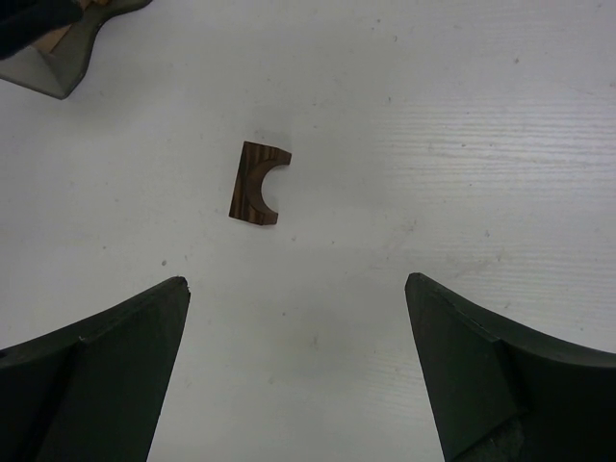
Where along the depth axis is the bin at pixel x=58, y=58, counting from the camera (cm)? 36.9 centimeters
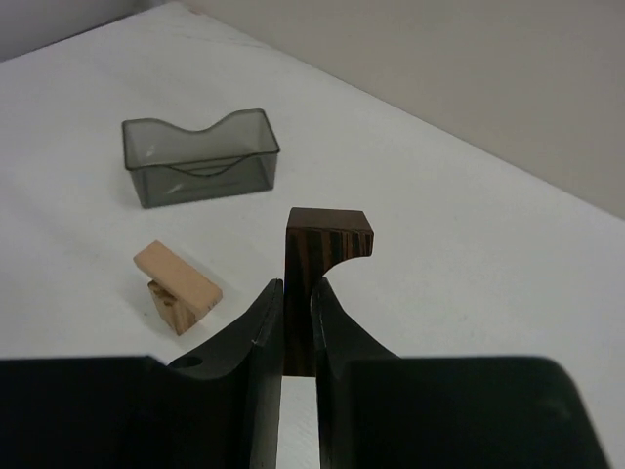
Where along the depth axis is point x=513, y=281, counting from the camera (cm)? 43.5 centimeters
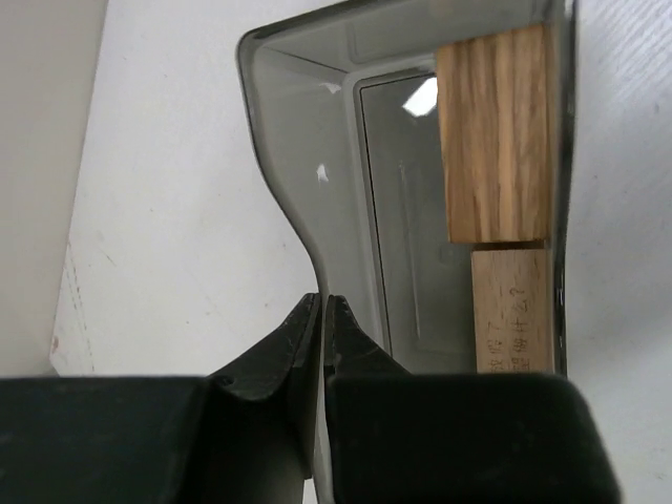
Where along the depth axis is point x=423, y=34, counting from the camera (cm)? 14.9 centimeters
